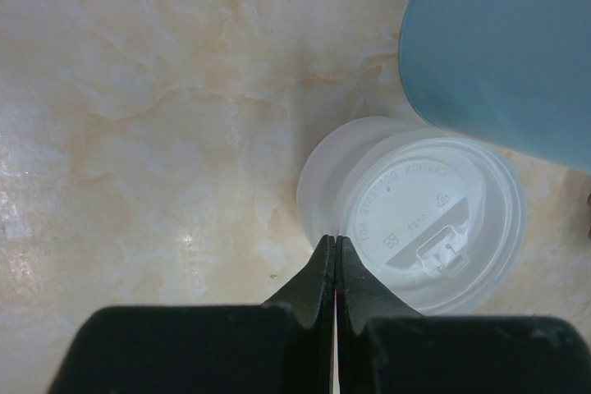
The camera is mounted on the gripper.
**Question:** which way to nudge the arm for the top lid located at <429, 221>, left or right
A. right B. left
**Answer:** A.

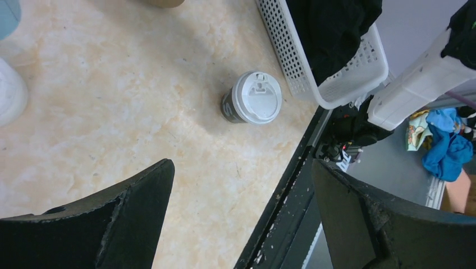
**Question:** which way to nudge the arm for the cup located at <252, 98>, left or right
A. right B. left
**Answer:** A.

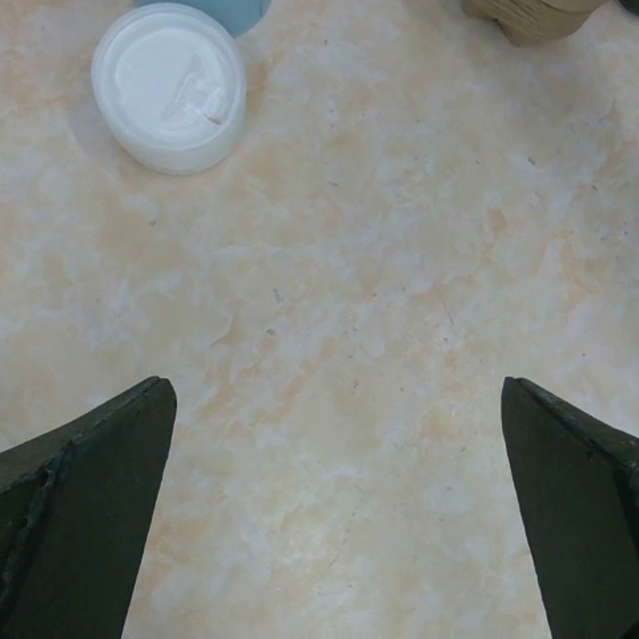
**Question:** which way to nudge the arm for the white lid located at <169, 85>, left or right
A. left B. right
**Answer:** A.

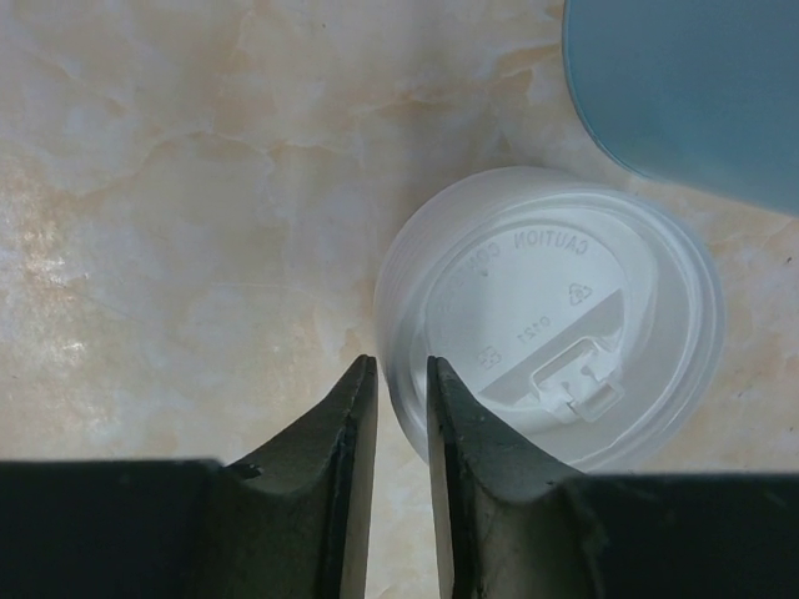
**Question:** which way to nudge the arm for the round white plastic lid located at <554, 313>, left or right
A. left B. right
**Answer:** B.

